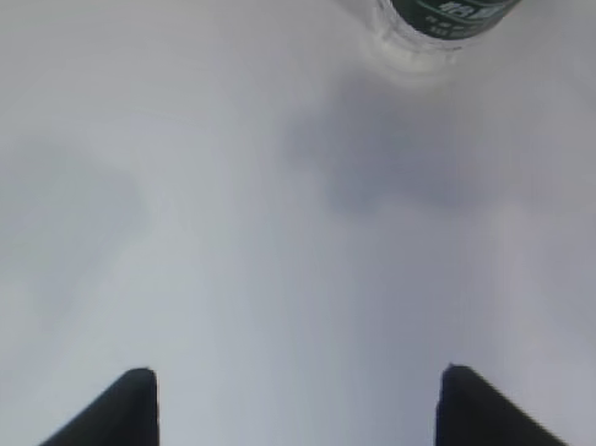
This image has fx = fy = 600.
(1) I need to point straight at the bottle @ (427,20). How much left/right, how much up/down? (Unit: mm) Count right and down as positive.
Solution: 53, -72
(2) What's the distance to the bottle @ (427,20) from the camera position? (Unit: mm)
Solution: 246
